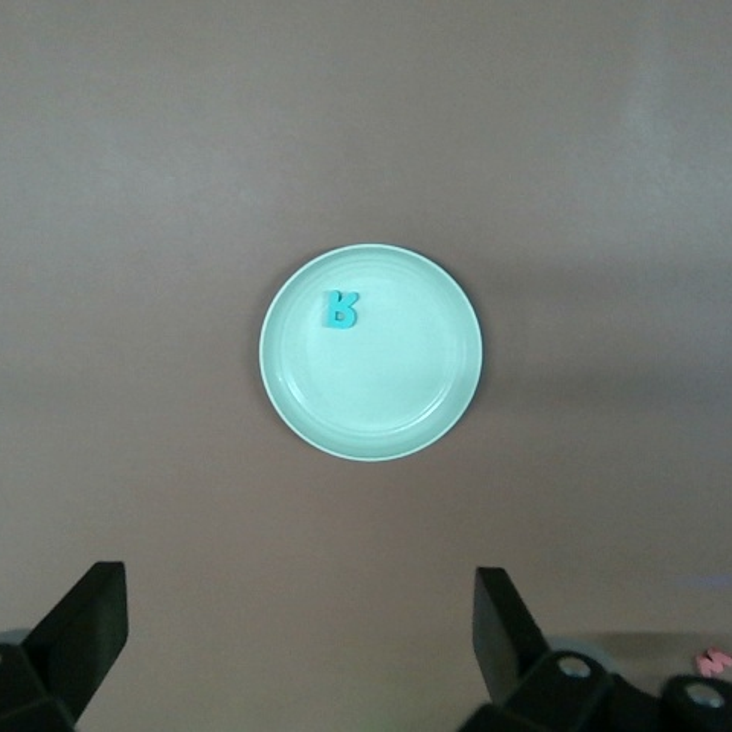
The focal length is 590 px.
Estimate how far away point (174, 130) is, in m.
0.52
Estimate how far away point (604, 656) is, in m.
0.63
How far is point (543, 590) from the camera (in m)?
0.61
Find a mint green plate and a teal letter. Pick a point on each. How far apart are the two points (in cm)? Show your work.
Mint green plate: at (369, 339), depth ~ 55.2 cm
Teal letter: at (342, 316), depth ~ 54.5 cm
Offset in the image plane ~ 3.3 cm
Depth offset = 55.2 - 54.5 = 0.7 cm
Straight-line distance = sqrt(offset in the image plane**2 + depth offset**2) = sqrt(3.3**2 + 0.7**2) = 3.4 cm
